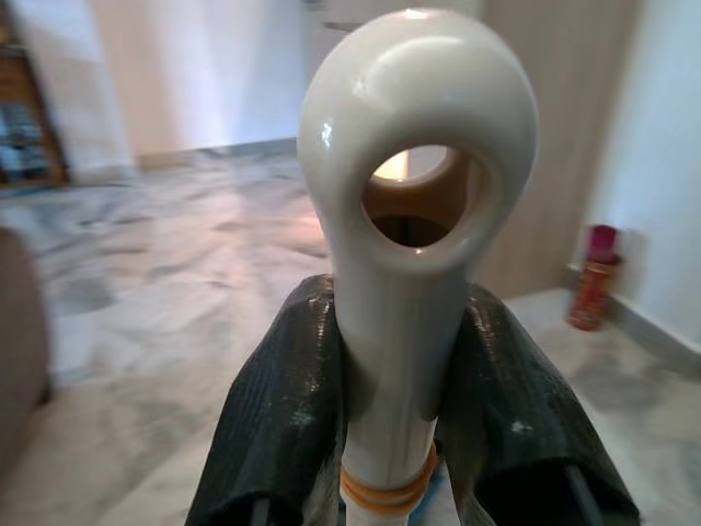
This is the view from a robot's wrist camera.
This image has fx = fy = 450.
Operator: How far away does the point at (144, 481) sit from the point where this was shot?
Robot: It's roughly 902 mm from the lens.
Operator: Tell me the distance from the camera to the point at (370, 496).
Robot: About 97 mm from the camera.
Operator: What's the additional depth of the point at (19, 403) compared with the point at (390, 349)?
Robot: Around 815 mm deeper.
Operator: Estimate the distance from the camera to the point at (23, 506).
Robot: It's about 878 mm away.
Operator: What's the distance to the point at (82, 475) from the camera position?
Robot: The depth is 920 mm.
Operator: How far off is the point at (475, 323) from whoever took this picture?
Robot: Roughly 77 mm from the viewpoint.
